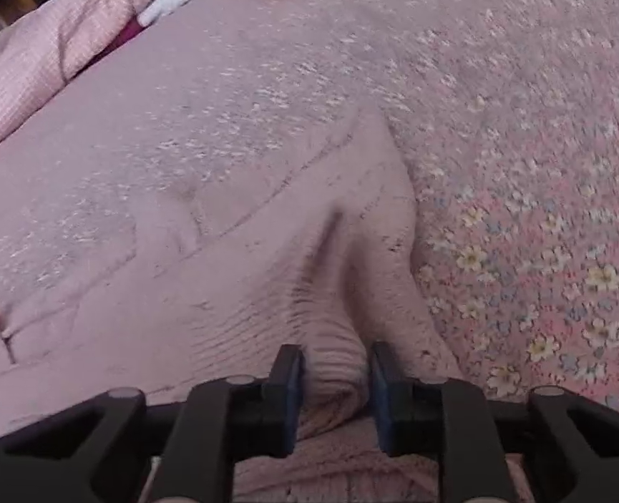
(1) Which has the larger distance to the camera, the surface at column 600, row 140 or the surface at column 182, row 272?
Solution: the surface at column 182, row 272
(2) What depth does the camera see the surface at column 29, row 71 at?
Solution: 945 millimetres
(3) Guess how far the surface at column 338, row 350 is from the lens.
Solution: 141 millimetres
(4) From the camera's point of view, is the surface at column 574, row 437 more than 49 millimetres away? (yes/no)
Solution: yes
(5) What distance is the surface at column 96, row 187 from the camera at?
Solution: 442 millimetres
